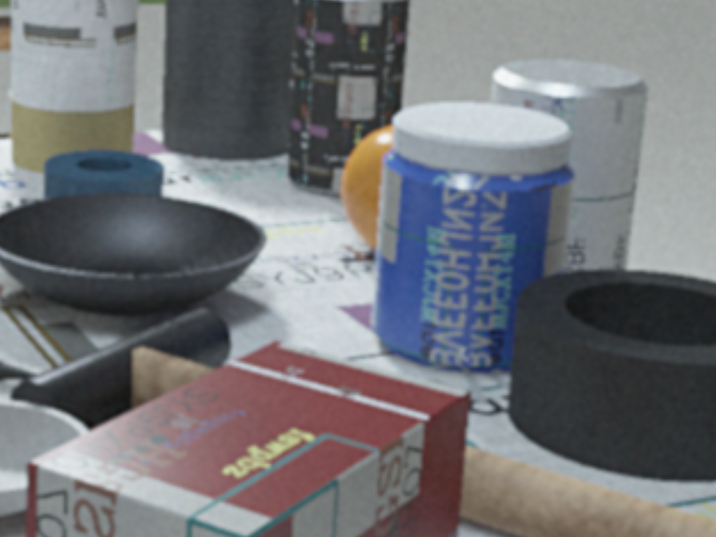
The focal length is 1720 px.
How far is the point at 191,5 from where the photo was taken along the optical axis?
3.460 feet

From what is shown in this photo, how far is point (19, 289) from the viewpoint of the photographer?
0.817m

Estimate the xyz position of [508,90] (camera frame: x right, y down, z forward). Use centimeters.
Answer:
(7.1, -8.5, 82.2)

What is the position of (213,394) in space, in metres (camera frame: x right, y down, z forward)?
(-0.043, 0.038, 0.516)

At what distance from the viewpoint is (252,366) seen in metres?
0.540

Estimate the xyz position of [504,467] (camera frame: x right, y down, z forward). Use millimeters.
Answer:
(50, 69, 598)

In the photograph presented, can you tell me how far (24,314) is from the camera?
30.87 inches

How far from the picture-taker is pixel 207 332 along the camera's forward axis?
0.713 meters

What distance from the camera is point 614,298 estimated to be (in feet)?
2.401

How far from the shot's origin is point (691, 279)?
2.430 feet

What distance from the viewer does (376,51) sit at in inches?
38.68

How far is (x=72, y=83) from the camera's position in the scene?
1002 millimetres
